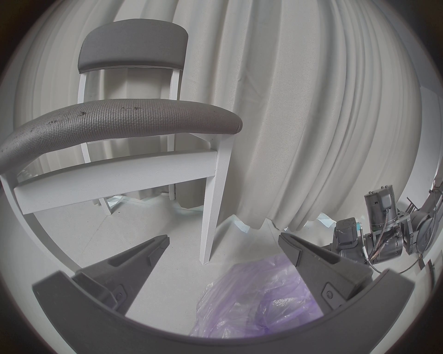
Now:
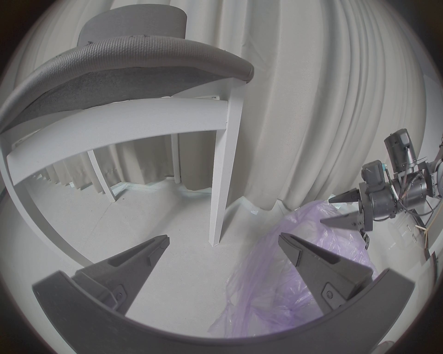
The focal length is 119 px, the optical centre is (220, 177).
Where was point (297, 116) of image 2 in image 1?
[286, 147]
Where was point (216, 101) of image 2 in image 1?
[206, 153]
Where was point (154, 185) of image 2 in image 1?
[149, 201]
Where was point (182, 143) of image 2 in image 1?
hidden
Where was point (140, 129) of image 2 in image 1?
[141, 182]
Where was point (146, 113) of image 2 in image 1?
[145, 170]
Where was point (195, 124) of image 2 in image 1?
[187, 174]
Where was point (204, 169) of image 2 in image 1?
[197, 189]
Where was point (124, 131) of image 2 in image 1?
[127, 184]
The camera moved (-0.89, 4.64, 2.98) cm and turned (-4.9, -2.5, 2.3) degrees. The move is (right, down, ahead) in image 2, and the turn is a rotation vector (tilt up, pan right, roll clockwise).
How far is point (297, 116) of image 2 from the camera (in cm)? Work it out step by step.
Same point in image 1: (286, 147)
Lens distortion: too large to triangulate
Depth by eye ≈ 28.7 cm
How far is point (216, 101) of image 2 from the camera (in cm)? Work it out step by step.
Same point in image 1: (206, 153)
Lens distortion: too large to triangulate
Depth by eye ≈ 13.1 cm
